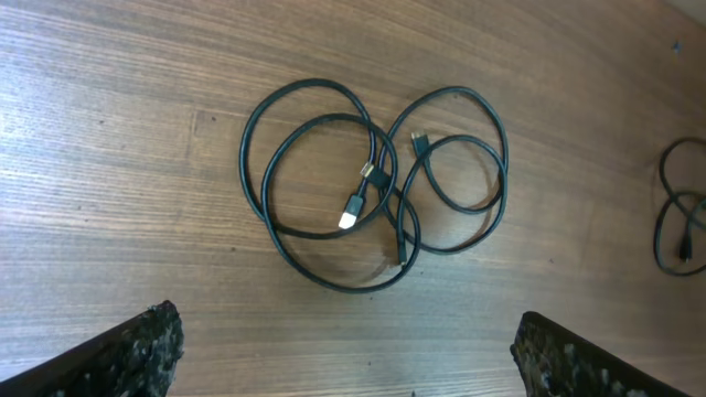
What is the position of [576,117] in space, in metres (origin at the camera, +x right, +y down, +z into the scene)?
(0.274, -0.101, 0.437)

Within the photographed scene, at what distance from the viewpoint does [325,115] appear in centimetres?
29.3

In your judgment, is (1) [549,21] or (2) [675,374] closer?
(1) [549,21]

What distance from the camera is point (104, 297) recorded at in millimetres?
253

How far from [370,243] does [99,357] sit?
0.278m

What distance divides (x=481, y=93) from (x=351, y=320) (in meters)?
0.267

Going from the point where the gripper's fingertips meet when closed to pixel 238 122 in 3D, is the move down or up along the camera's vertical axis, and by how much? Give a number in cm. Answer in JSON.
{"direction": "up", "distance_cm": 9.4}

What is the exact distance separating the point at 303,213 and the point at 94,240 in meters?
0.152

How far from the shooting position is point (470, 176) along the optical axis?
14.87 inches

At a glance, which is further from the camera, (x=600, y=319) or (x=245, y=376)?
(x=600, y=319)

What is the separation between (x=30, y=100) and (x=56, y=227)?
0.084 metres

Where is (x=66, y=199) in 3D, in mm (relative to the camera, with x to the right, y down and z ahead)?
(-195, 0, 240)

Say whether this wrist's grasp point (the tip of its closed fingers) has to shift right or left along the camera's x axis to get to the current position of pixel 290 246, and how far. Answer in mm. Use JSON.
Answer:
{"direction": "left", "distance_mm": 53}

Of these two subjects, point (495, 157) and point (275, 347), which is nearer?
point (275, 347)

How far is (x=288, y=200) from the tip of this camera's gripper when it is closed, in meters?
0.216

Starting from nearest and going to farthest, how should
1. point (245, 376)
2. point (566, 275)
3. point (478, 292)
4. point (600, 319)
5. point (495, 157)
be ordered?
point (245, 376), point (495, 157), point (478, 292), point (566, 275), point (600, 319)

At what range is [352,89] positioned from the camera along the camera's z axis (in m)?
0.317

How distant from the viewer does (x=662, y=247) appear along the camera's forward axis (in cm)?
53.6

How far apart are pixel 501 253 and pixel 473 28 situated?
24.4 cm

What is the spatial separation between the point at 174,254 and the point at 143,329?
21.2cm

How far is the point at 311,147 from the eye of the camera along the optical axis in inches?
12.04

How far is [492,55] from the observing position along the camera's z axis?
37.7 cm

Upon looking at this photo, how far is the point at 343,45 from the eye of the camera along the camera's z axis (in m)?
0.310

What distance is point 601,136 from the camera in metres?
0.460

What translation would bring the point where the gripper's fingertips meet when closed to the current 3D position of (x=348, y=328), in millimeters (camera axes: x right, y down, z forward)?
(-4, 86, 238)

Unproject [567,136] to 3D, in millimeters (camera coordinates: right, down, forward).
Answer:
(261, -77, 433)

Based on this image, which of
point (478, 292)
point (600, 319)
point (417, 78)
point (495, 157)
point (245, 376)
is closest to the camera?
point (245, 376)
